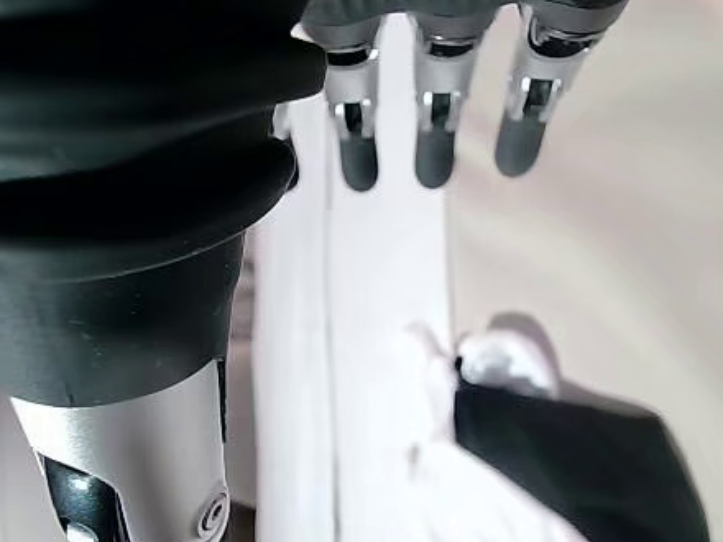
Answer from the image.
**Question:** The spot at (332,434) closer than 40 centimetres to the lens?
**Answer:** no

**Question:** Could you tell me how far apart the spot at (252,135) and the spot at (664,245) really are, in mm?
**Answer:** approximately 334 millimetres

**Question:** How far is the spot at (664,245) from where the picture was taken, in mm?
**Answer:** approximately 333 millimetres

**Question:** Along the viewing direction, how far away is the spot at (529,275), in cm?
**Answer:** approximately 43.4 centimetres

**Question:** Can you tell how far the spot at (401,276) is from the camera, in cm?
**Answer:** approximately 63.2 centimetres

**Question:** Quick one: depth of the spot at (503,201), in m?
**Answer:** approximately 0.463 metres

